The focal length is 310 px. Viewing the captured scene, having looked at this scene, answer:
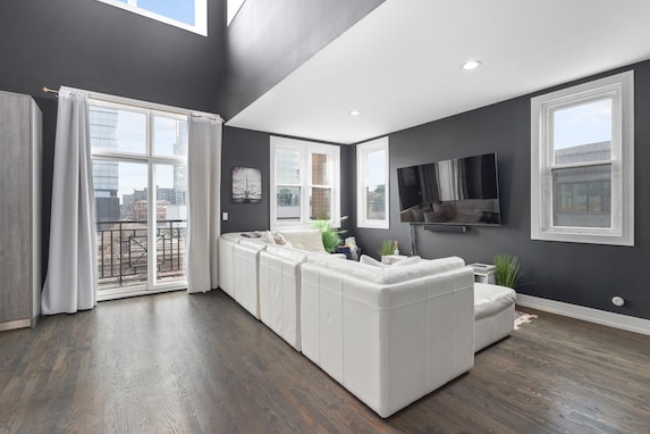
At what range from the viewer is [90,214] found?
3.75 m

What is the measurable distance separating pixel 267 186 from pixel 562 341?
4.35 meters

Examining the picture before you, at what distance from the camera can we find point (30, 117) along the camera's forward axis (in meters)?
3.14

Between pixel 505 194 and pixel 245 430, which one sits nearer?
pixel 245 430

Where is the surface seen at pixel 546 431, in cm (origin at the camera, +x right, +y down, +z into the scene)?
(118, 114, 160)

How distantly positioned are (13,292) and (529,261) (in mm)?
5570

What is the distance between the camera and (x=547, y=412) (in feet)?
5.72

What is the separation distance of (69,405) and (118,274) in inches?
114

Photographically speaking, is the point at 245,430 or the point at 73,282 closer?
the point at 245,430

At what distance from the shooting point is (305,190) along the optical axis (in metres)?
5.73

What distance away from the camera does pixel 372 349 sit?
1.71 m

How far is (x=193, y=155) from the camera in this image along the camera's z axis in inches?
175

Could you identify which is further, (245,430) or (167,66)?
(167,66)

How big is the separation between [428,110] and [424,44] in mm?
1816

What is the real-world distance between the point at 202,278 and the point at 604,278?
15.9 feet

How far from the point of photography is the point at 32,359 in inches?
98.0

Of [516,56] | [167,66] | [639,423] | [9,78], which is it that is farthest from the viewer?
[167,66]

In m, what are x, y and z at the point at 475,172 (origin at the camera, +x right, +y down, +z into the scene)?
(1.96, -0.58, 3.97)

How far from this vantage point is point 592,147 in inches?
125

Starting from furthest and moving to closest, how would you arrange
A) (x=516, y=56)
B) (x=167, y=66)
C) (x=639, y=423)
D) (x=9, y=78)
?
1. (x=167, y=66)
2. (x=9, y=78)
3. (x=516, y=56)
4. (x=639, y=423)

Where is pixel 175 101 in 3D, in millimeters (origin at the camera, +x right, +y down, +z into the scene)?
(-2141, -1645, 4464)

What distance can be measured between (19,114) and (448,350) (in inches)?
174

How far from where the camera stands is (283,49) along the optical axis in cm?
312
